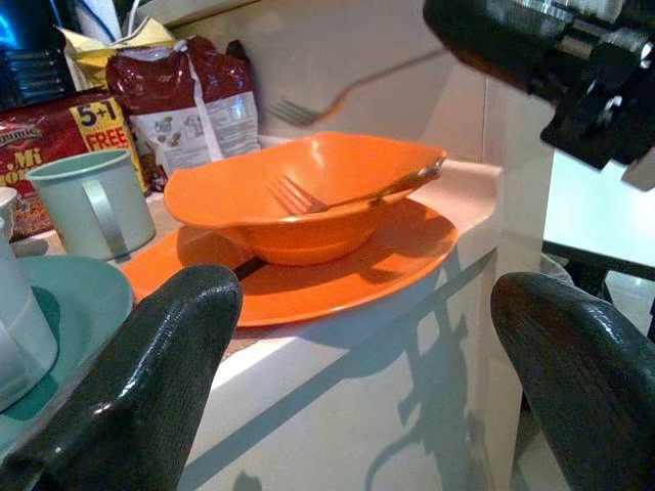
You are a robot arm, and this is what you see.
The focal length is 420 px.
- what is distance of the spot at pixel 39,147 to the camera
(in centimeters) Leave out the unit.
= 42
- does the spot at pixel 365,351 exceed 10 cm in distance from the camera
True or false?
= true
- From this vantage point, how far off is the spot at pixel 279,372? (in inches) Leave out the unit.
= 9
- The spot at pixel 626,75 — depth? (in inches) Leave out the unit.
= 5
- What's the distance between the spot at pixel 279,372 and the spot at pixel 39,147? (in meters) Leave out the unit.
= 0.37
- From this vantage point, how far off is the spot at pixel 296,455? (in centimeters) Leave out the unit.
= 28
